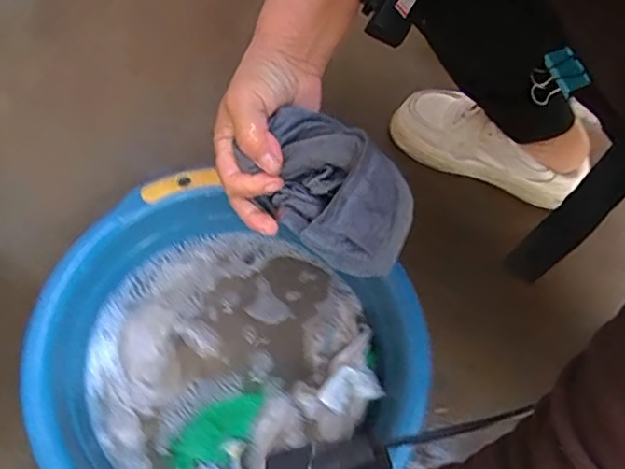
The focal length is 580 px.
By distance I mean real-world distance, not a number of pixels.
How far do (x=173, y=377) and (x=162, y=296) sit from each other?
82mm

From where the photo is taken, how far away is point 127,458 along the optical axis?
50.4 cm

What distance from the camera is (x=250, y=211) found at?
1.350 feet

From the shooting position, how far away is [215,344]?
56.7cm

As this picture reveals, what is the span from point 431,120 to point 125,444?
49.7 cm

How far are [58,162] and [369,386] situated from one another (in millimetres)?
564

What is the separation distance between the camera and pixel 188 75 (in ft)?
2.911

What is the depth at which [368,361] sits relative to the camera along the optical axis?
0.553 meters

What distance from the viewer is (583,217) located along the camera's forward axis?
16.53 inches

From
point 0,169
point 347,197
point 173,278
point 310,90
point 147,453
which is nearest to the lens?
point 347,197

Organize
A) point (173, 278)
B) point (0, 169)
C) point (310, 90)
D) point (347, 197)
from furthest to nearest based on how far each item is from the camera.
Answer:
point (0, 169), point (173, 278), point (310, 90), point (347, 197)

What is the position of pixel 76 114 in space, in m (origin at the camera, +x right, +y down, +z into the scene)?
(-0.341, -0.174, 0.835)

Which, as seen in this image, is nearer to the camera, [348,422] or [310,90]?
[310,90]

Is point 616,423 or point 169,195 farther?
point 169,195

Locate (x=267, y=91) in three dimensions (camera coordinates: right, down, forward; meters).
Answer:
(-0.030, -0.095, 0.384)

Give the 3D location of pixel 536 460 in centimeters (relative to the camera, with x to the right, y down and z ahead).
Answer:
(8.4, 8.4, 21.5)

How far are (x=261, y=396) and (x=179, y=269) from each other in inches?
6.13

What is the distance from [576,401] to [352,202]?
18.6cm

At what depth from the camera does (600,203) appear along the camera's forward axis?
15.88 inches

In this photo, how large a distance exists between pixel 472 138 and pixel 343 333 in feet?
0.927

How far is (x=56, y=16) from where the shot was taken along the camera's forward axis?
81.5 centimetres

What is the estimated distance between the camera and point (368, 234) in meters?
0.361

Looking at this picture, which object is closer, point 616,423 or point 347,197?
point 616,423
